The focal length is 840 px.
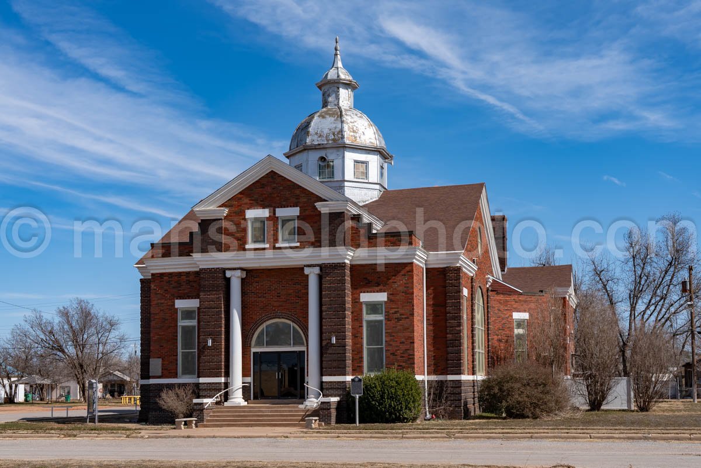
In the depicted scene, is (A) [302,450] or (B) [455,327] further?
(B) [455,327]

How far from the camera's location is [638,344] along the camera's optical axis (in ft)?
112

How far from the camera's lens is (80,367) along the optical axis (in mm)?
73312

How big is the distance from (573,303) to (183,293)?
22.9 metres

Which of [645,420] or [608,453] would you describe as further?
[645,420]

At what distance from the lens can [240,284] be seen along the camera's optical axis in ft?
100

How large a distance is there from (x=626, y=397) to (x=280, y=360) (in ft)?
52.6

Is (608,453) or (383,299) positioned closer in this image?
(608,453)

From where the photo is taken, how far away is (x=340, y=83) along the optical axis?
3969cm

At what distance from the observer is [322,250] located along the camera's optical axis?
29.5 m

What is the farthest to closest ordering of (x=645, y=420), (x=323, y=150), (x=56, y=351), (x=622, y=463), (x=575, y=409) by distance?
(x=56, y=351) → (x=323, y=150) → (x=575, y=409) → (x=645, y=420) → (x=622, y=463)

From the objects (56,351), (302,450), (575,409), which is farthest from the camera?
(56,351)

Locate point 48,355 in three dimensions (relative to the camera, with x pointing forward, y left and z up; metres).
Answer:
(75.75, 27.32, -11.03)

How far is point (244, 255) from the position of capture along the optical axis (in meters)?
30.2

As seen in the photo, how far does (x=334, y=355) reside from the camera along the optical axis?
29.0 meters

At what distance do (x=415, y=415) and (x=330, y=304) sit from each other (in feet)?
15.7

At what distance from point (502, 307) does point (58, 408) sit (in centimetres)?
3833

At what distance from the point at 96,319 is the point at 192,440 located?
189 feet

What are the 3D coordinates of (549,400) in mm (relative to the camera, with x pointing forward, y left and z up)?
(29625, -7064, -5885)

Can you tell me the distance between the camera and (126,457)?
18.8 meters

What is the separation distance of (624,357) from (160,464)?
39.7 m

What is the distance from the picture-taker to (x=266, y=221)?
30.6m

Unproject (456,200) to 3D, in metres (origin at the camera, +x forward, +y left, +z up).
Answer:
(35.53, -4.50, 1.40)
